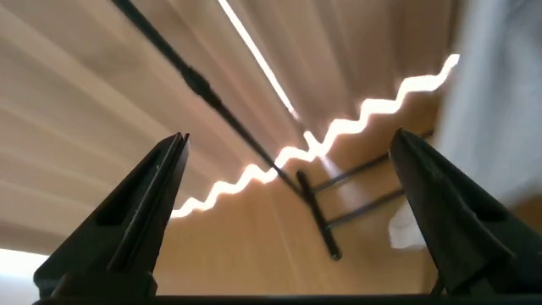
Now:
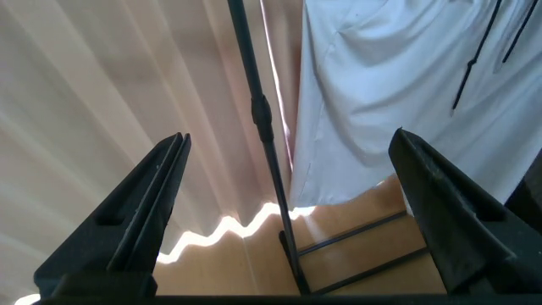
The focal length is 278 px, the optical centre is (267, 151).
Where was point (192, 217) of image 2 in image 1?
[217, 172]
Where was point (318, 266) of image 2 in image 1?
[334, 200]
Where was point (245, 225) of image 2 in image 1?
[266, 171]
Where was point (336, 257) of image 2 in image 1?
[351, 190]
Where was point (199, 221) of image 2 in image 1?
[224, 174]
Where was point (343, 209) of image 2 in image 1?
[357, 143]
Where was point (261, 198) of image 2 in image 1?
[274, 144]
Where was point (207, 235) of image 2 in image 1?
[234, 183]
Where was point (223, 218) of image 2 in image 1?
[246, 167]
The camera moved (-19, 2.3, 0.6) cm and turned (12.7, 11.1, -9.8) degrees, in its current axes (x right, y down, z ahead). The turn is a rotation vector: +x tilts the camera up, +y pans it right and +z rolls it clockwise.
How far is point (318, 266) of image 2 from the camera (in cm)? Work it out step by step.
Same point in image 1: (334, 200)
Lens distortion: small
Without the rotation = (334, 200) rotated by (-12.7, -11.1, 9.8) degrees = (267, 272)
Shift in x = 267 - 318 = -51 px
Pixels from centre = 267 - 267 = 0 px
Depth = (focal length * move right - pixels from centre * move ahead) / shift = (278 * (-19) - 0 * 0.6) / (-51) = (-5282 - 0) / (-51) = -5282 / (-51) = 103.6 cm
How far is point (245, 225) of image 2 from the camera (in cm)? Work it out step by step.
Same point in image 1: (266, 171)
Lens distortion: small
Without the rotation = (266, 171) rotated by (-12.7, -11.1, 9.8) degrees = (201, 231)
Shift in x = 201 - 245 = -44 px
Pixels from centre = 201 - 267 = -66 px
Depth = (focal length * move right - pixels from centre * move ahead) / shift = (278 * (-19) - (-66) * 0.6) / (-44) = (-5282 - (-39.6)) / (-44) = -5242.4 / (-44) = 119.1 cm
